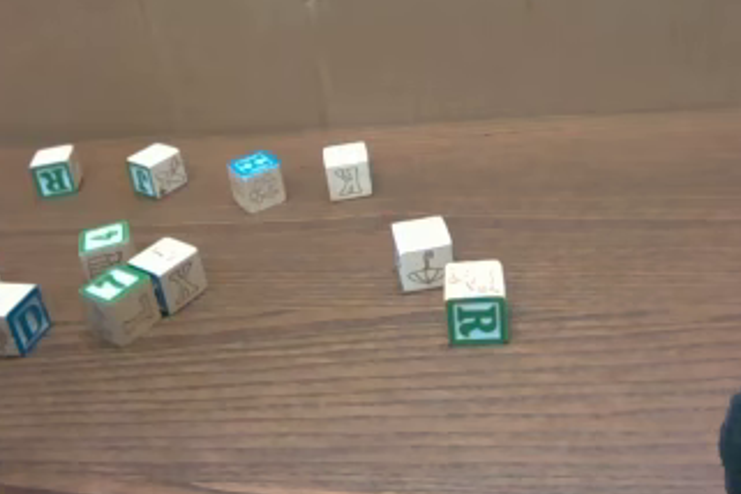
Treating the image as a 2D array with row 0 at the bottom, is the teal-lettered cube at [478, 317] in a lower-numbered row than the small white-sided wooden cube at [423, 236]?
yes

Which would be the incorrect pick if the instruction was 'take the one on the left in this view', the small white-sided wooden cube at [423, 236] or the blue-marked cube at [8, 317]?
the small white-sided wooden cube

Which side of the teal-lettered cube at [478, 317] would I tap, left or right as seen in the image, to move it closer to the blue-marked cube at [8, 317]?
right

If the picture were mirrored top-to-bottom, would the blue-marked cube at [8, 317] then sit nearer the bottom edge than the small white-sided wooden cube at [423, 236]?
no

